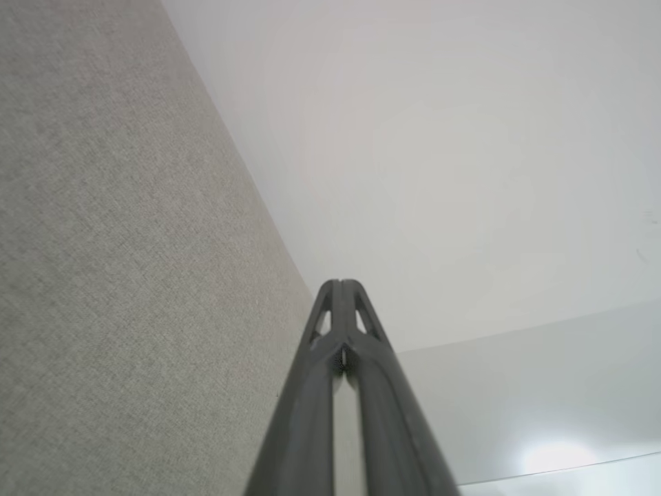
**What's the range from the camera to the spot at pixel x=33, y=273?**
about 14.3 cm

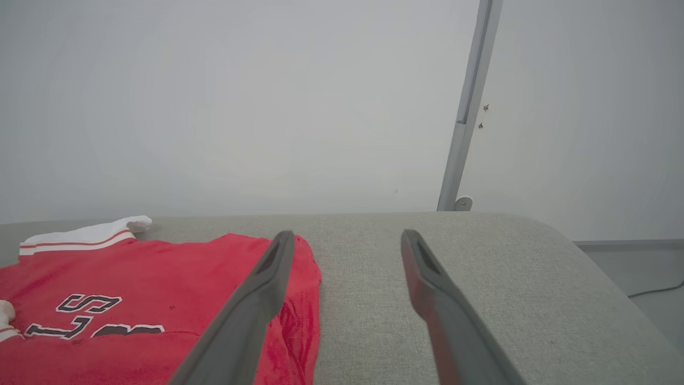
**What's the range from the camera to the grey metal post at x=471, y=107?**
about 58.6 cm

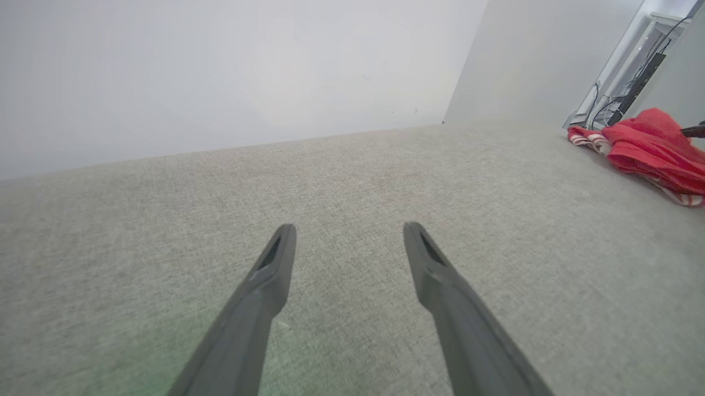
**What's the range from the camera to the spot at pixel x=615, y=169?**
about 30.7 cm

